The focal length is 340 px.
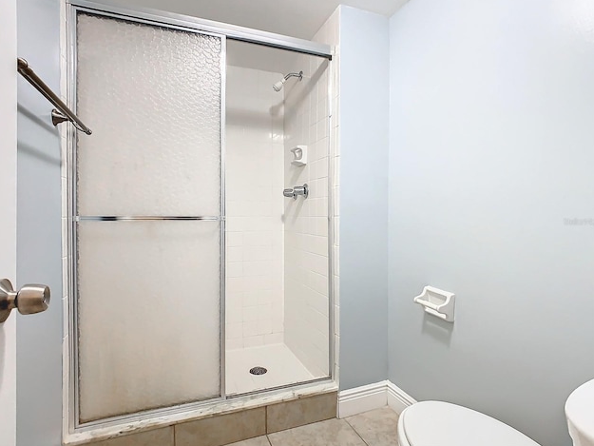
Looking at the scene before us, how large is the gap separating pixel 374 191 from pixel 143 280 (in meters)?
1.33

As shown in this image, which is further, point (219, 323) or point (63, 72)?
point (219, 323)

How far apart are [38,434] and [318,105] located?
2.06 m

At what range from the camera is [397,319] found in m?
1.94

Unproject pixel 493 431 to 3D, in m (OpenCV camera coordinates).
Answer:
(0.71, 0.75, 1.21)

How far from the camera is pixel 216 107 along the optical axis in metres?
1.70

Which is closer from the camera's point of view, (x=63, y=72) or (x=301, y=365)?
(x=63, y=72)

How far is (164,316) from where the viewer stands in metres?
1.63

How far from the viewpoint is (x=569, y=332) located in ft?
3.76

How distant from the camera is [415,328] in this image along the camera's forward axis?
71.3 inches

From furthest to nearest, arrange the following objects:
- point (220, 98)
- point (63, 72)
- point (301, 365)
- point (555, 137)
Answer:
point (301, 365)
point (220, 98)
point (63, 72)
point (555, 137)

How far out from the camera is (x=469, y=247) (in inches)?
59.4

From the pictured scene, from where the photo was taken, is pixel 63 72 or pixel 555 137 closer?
pixel 555 137

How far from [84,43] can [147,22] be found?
0.30 metres

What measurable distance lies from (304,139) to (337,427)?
179 centimetres

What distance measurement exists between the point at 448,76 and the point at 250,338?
7.52 feet

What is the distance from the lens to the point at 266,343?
2.80 meters

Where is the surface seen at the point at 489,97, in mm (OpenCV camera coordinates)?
(811, -528, 1414)

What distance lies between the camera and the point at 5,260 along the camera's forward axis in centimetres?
52

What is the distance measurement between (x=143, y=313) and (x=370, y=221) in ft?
4.23

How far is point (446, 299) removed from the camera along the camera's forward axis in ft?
5.20

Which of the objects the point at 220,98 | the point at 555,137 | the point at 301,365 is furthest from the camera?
the point at 301,365

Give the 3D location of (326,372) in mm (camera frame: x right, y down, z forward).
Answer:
(174, 884, 1997)
